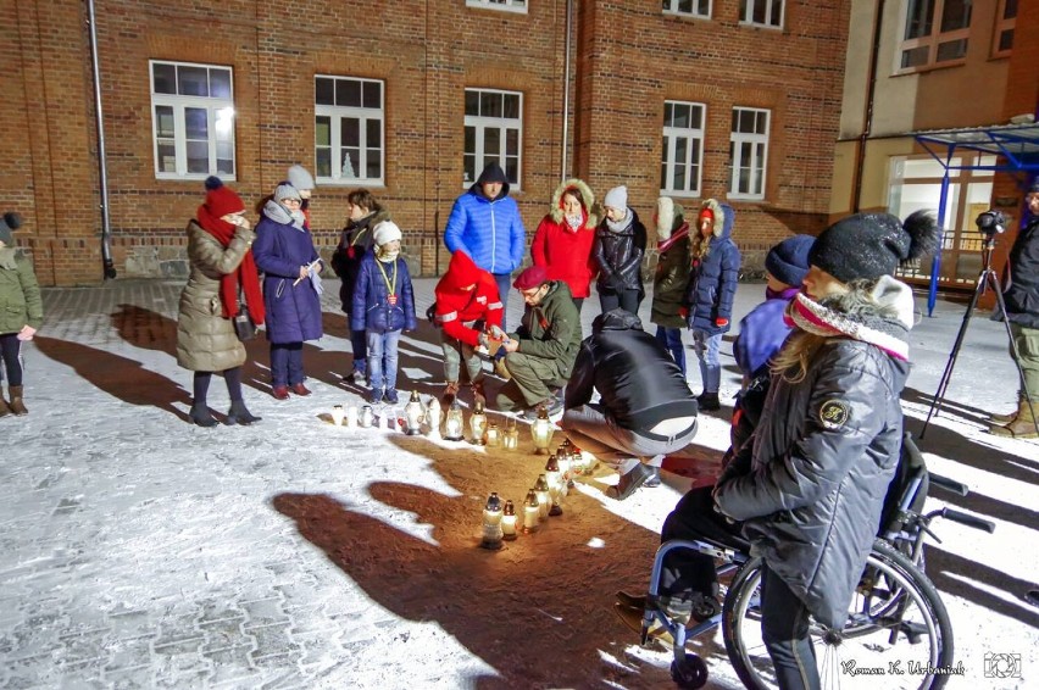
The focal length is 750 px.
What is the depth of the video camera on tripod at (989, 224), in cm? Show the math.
Edge pixels: (975, 223), (1005, 223)
Physical span ≈ 23.3 cm
Apparent span = 1005 − 975 = 30 px
Depth = focal length × physical span ÷ apparent span = 750 × 23.3 ÷ 30 = 582.5 cm
